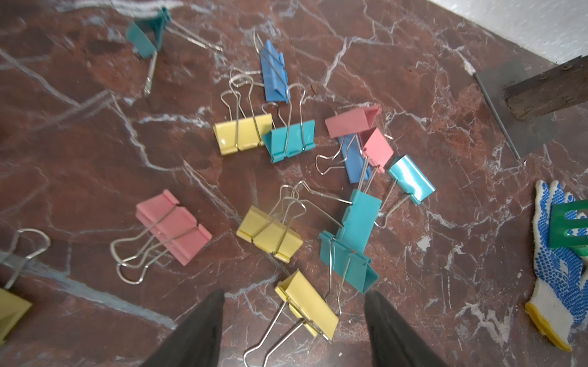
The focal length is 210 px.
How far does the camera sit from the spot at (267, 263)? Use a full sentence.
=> The distance between the lens and the spot at (267, 263) is 0.187m.
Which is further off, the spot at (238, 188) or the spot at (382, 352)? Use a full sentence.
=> Between the spot at (238, 188) and the spot at (382, 352), the one lying at greater depth is the spot at (238, 188).
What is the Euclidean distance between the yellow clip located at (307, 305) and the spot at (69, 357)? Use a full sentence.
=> The 3D distance between the yellow clip located at (307, 305) and the spot at (69, 357) comes to 0.157m.
